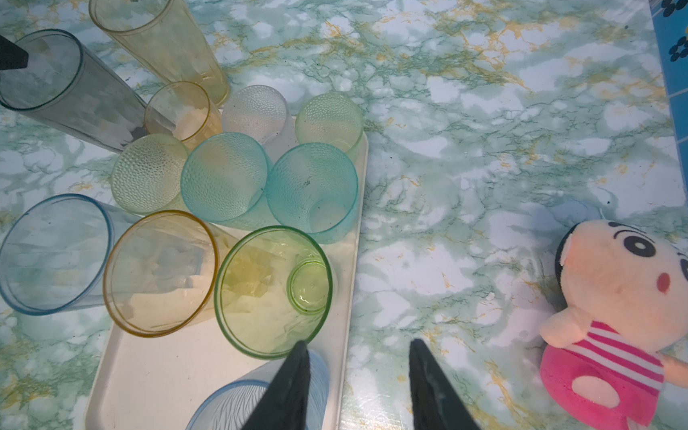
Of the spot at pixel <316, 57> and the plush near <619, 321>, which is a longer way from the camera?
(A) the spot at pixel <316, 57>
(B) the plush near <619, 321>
A
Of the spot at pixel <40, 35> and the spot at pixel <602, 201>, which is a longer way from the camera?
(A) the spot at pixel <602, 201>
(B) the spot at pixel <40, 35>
A
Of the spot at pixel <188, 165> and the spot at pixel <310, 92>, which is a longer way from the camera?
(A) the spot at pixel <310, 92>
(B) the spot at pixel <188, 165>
A
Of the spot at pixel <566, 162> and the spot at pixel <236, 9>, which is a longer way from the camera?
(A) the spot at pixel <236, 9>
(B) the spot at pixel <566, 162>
A
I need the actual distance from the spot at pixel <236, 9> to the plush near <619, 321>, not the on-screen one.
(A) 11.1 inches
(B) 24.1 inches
B
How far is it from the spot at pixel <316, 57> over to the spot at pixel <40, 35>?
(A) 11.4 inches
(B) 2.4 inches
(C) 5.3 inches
A
